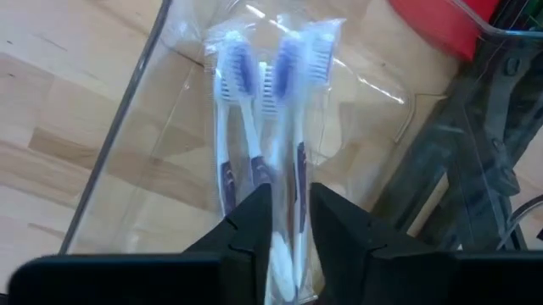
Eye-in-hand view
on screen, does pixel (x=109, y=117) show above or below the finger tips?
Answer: Above.
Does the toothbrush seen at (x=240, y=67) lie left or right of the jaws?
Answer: Left.
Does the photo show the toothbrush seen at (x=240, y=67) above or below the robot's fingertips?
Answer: Above.
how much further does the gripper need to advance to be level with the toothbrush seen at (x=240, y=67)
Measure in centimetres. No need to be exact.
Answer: 5 centimetres.
